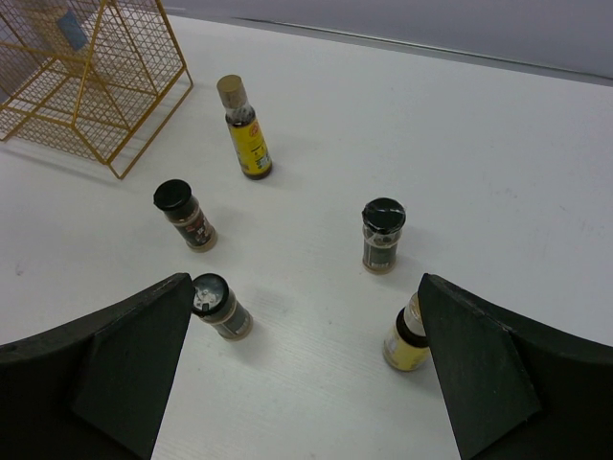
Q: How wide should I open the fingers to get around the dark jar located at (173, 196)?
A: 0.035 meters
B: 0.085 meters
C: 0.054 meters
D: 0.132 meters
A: A: 0.035 meters
